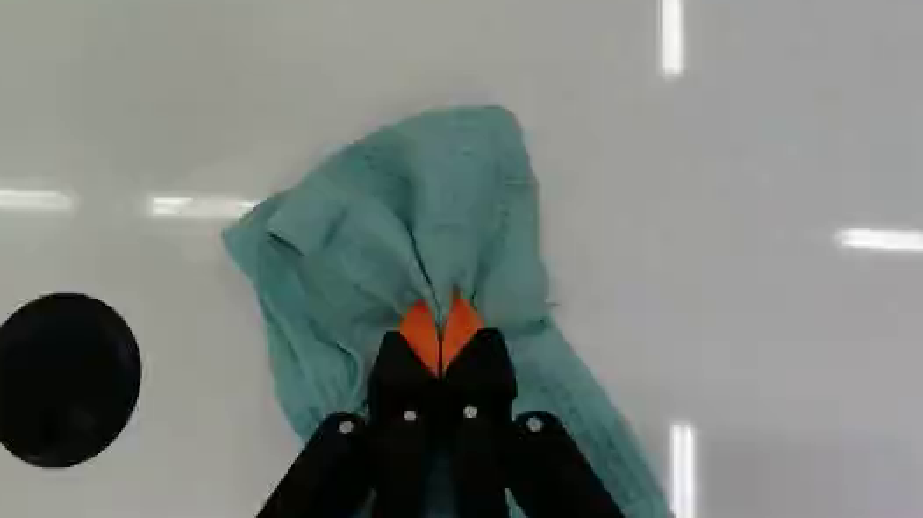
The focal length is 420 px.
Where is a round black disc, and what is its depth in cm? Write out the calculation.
Pixel: (62, 380)
Edges: (61, 294), (61, 467)
Size in pixels = 467 - 294 = 173 px
Physical size ≈ 9.0 cm
Distance = focal length * physical size / size in pixels = 420 * 9.0 / 173 = 21.8 cm
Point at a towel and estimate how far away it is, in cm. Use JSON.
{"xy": [457, 185], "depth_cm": 20.8}
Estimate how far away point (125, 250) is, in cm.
22.6
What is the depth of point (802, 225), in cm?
22.3
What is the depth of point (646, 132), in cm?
23.1
